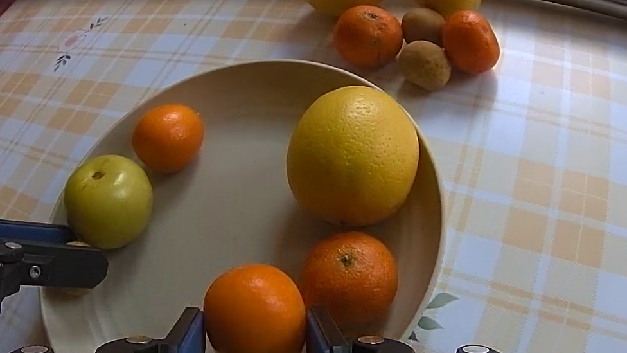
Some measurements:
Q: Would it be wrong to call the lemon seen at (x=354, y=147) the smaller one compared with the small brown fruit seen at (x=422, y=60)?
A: Yes
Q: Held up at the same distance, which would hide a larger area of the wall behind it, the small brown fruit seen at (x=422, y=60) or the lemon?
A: The lemon
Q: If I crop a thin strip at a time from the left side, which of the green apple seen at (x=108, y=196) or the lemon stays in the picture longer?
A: The lemon
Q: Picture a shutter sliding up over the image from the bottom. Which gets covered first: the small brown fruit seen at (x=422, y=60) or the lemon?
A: The lemon
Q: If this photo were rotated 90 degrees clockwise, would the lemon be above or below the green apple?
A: Below
